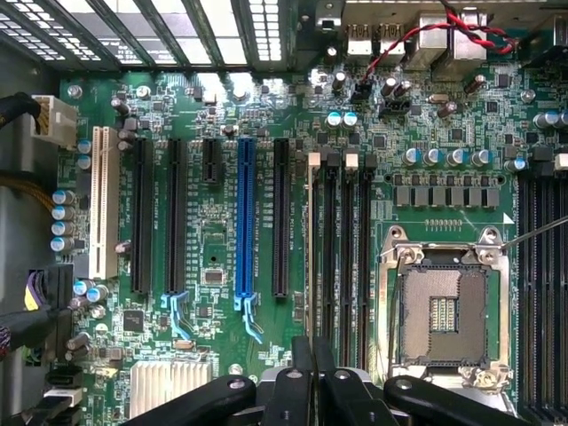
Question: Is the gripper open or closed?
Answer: The gripper looks closed, with its fingers together.

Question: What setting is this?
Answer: Inside an open computer case

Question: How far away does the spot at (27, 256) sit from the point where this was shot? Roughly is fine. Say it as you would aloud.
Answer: One hundred ninety-four millimetres

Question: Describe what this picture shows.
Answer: A black gripper reaches in from the bottom edge over a green computer motherboard with an empty processor socket, memory slots and a row of expansion slots, including a blue one and a white one.

